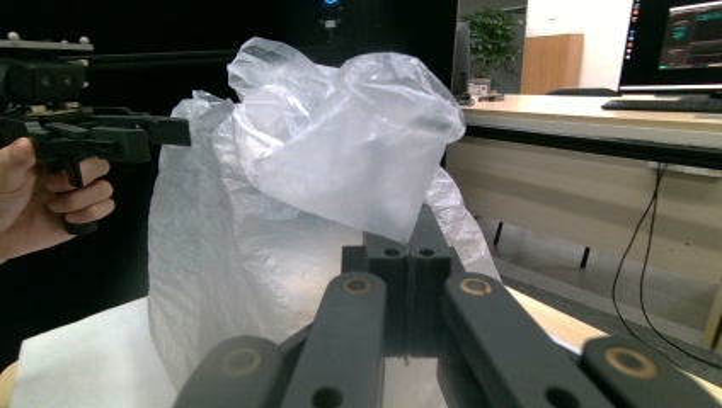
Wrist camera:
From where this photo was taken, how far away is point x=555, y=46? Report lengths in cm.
490 centimeters

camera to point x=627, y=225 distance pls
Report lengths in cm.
133 centimeters

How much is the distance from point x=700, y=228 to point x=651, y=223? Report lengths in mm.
126 millimeters

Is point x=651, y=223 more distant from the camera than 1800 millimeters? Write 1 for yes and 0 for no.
0

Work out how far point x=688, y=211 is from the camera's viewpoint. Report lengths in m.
1.18 meters

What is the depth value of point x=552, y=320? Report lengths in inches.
18 inches

